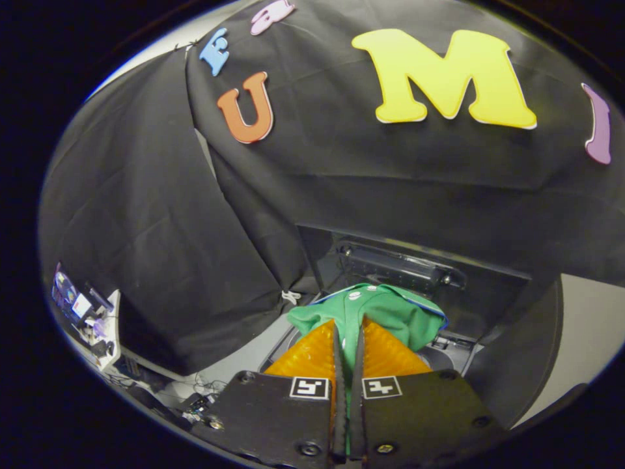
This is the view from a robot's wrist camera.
Say how far the washer @ column 449, row 348 is from the green garment @ column 384, row 311. (in metres) Round it. Format: JSON
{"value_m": 0.31}
Depth reading at the washer @ column 449, row 348, in metres? Round it. Format: JSON
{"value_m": 0.27}
the depth at the green garment @ column 384, row 311, in metres? Round it. Format: JSON
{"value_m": 0.12}
Looking at this photo, what's the depth of the spot at column 348, row 233, in metres? Round it. Format: JSON
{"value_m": 0.29}
